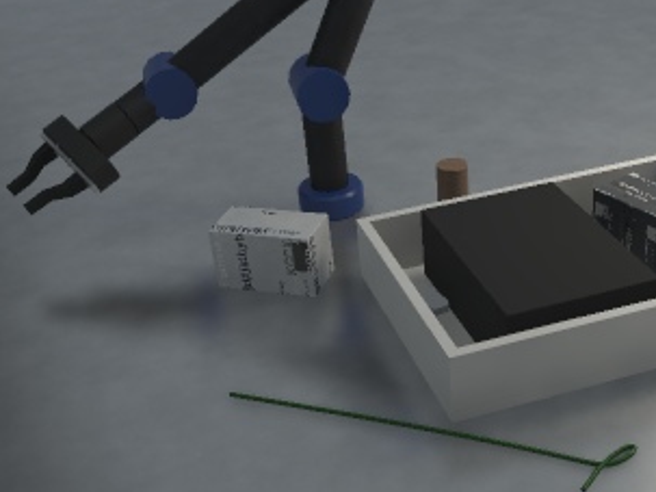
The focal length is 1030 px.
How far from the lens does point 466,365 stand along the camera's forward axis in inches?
36.66

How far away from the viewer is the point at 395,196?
1393 mm

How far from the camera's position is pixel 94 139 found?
130.2 centimetres

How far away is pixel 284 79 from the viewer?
72.47 inches

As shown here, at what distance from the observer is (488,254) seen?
1.05 meters

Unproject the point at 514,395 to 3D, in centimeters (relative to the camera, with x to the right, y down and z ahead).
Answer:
(17.7, 14.2, 96.3)

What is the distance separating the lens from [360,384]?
1.03m

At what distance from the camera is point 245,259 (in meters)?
1.19

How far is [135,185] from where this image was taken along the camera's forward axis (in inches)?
59.32

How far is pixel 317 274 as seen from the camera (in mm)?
1183

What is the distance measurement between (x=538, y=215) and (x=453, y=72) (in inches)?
28.45

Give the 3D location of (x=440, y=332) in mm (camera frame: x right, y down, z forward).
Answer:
(106, 81, 960)

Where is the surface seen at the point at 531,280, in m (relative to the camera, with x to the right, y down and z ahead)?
(0.200, 0.034, 1.001)
